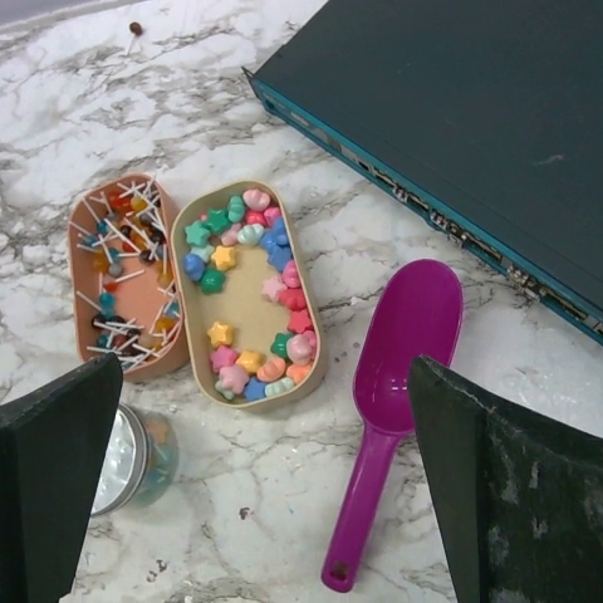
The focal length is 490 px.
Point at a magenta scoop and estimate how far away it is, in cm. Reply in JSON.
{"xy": [420, 307], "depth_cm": 34.2}
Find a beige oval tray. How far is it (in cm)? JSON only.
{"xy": [258, 319], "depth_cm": 41.8}
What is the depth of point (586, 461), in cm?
7.0
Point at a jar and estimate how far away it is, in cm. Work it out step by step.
Pixel: (141, 461)
Opposite edges: (130, 501), (153, 413)
Span in pixels = √((153 − 130)² + (501 − 413)²) = 91 px
Real span ≈ 6.8 cm
Distance = focal length × real span / span in pixels = 490 × 6.8 / 91 = 36.6 cm
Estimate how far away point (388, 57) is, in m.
0.41
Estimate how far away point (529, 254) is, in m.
0.33
